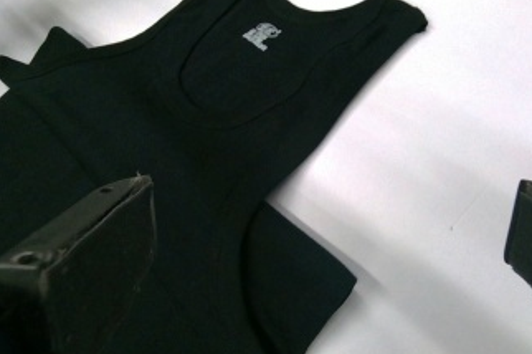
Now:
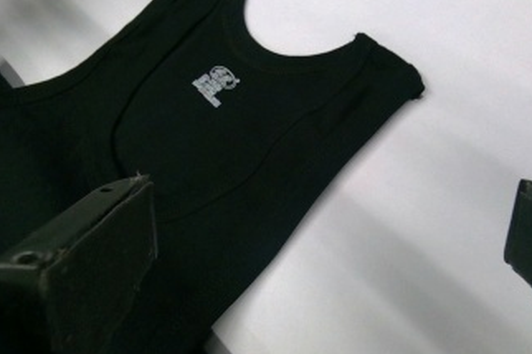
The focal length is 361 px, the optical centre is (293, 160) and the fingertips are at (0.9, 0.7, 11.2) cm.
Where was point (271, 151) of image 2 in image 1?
[310, 75]
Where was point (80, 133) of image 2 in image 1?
[153, 75]
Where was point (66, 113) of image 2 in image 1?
[141, 62]
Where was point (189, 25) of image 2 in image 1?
out of view
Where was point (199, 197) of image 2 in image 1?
[255, 110]
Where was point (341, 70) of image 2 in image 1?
[362, 16]
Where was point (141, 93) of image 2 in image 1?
[201, 45]
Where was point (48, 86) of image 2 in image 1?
[124, 45]
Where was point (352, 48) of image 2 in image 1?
[370, 2]
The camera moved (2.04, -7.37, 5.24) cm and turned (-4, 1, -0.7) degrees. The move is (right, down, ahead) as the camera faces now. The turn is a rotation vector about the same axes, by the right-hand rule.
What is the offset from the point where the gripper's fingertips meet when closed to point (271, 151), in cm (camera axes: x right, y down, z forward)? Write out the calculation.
In image 1: (310, 75)
Lens distortion: small
Without the rotation = (310, 75) rotated by (4, -1, 0.7) degrees = (305, 48)
Disparity in y = 48 - 151 = -103 px
Pixels from centre = 48 - 160 = -112 px
Depth = (focal length × move down - pixels from centre × move ahead) / disparity = (361 × (-7.37) - (-112) × 5.24) / (-103) = (-2660.57 - (-586.88)) / (-103) = -2073.69 / (-103) = 20.1 cm
Right of the camera = (x - centre x) × depth / focal length = (271 - 293) × 20.1 / 361 = -1.2 cm
Down from the camera = (y - centre y) × depth / focal length = (151 - 160) × 20.1 / 361 = -0.5 cm
From the fingertips = (right, down, depth) - fingertips = (-1.2, -0.5, 20.1) - (0.9, 0.7, 11.2) = (-2.1, -1.2, 8.9) cm
Would closing now pinch that exact spot? no
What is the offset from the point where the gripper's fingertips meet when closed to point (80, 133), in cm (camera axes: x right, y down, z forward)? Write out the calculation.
In image 1: (153, 75)
Lens distortion: small
Without the rotation = (153, 75) rotated by (4, -1, 0.7) degrees = (144, 45)
Disparity in y = 45 - 133 = -88 px
Pixels from centre = 45 - 160 = -115 px
Depth = (focal length × move down - pixels from centre × move ahead) / disparity = (361 × (-7.37) - (-115) × 5.24) / (-88) = (-2660.57 - (-602.6)) / (-88) = -2057.97 / (-88) = 23.4 cm
Right of the camera ≈ -14.0 cm
Down from the camera ≈ -1.8 cm
From the fingertips = (right, down, depth) - fingertips = (-14.0, -1.8, 23.4) - (0.9, 0.7, 11.2) = (-14.9, -2.5, 12.2) cm
Would closing now pinch that exact spot? no
